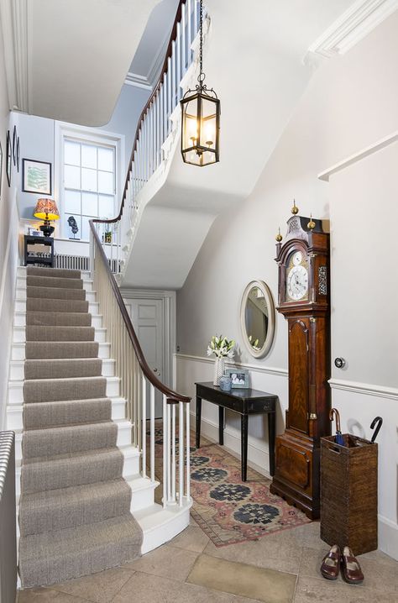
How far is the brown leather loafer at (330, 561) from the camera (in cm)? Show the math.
Edge pixels: (335, 545), (328, 580)
Physical span ≈ 20.3 cm
Span in the image = √((335 - 328)² + (580 - 545)²) = 36 px
Focal length ≈ 400 px
Depth = focal length × physical span / span in the image = 400 × 20.3 / 36 = 225.6 cm
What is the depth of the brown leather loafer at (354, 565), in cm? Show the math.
Edge pixels: (348, 547), (351, 584)
Physical span ≈ 20.8 cm
Span in the image = √((351 - 348)² + (584 - 547)²) = 37 px
Depth = focal length × physical span / span in the image = 400 × 20.8 / 37 = 224.9 cm
